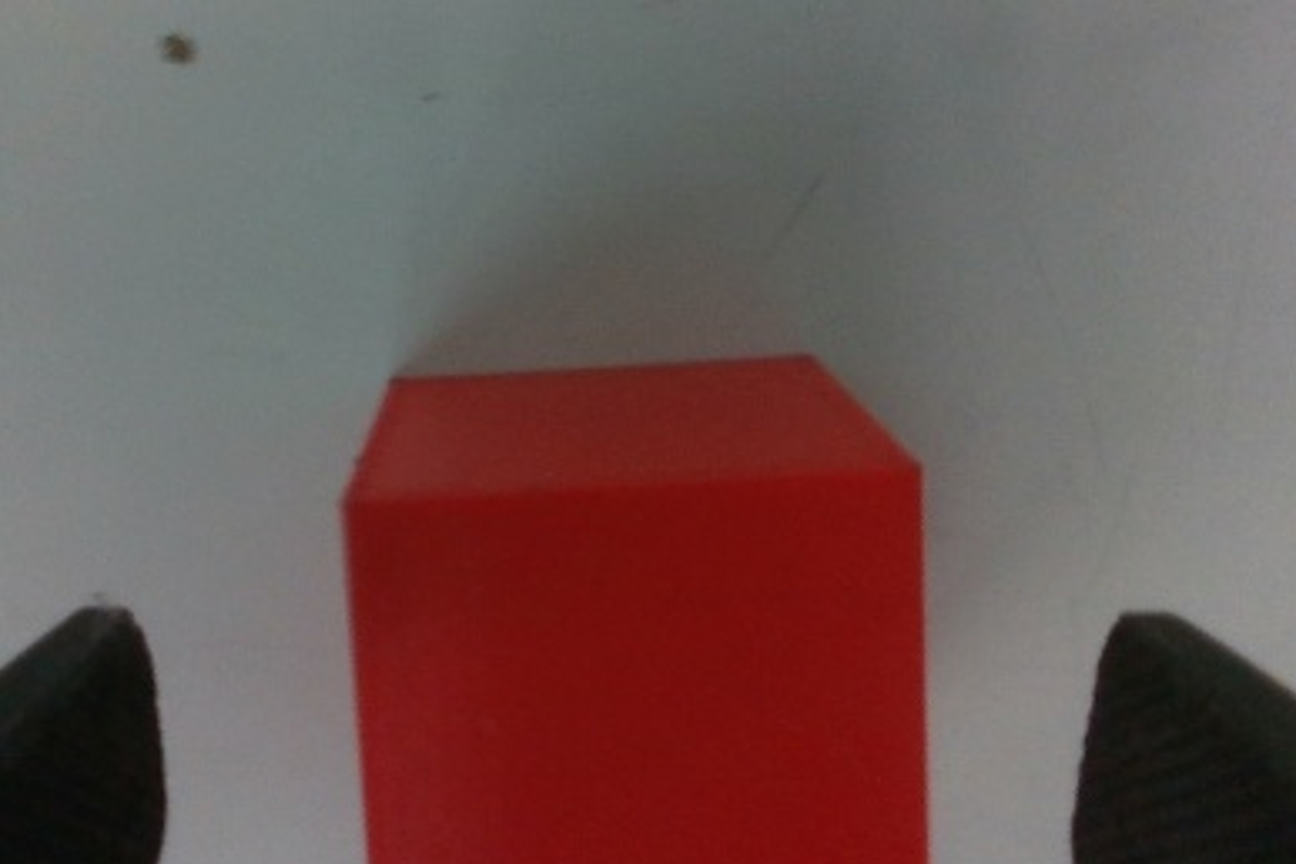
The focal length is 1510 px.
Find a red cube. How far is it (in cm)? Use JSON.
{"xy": [637, 530], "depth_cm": 12.0}
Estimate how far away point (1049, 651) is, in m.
0.176
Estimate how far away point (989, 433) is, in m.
0.171
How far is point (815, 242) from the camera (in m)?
0.167
